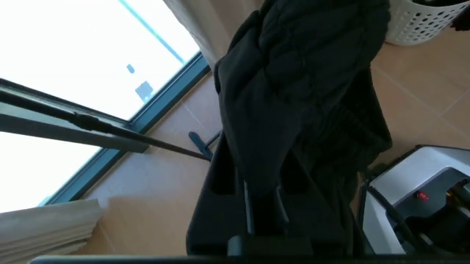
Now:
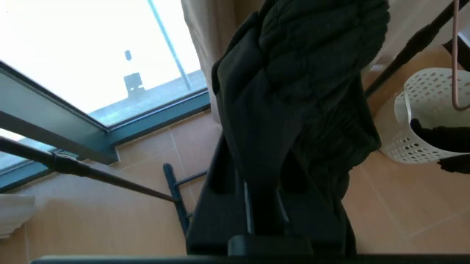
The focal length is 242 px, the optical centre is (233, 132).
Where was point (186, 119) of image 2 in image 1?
[193, 87]
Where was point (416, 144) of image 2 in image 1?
[418, 14]
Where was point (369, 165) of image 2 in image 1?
[380, 61]
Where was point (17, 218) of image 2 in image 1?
[91, 218]
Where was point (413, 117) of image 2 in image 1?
out of view
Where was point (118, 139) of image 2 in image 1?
[142, 128]
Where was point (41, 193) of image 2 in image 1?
[102, 193]
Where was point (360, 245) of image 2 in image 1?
[395, 137]
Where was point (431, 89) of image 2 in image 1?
out of view
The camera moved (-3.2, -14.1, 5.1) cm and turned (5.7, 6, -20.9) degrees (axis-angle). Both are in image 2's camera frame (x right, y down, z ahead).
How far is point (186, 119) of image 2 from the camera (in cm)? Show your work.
Same point in image 1: (193, 87)
Lens distortion: small
With the camera's turn undone = (193, 87) rotated by (-5.7, -6, 20.9) degrees = (182, 95)
Shift in y = 95 - 119 = -24 px
Pixels from centre = 95 - 132 = -37 px
Depth = (focal length * move down - pixels from centre * move ahead) / shift = (242 * (-14.1) - (-37) * 5.1) / (-24) = (-3412.2 - (-188.7)) / (-24) = -3223.5 / (-24) = 134.3 cm
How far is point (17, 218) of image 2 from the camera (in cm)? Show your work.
Same point in image 1: (91, 218)
Lens distortion: small
With the camera's turn undone = (91, 218) rotated by (-5.7, -6, 20.9) degrees = (21, 185)
Shift in y = 185 - 218 = -33 px
Pixels from centre = 185 - 132 = 53 px
Depth = (focal length * move down - pixels from centre * move ahead) / shift = (242 * (-14.1) - 53 * 5.1) / (-33) = (-3412.2 - 270.3) / (-33) = -3682.5 / (-33) = 111.6 cm
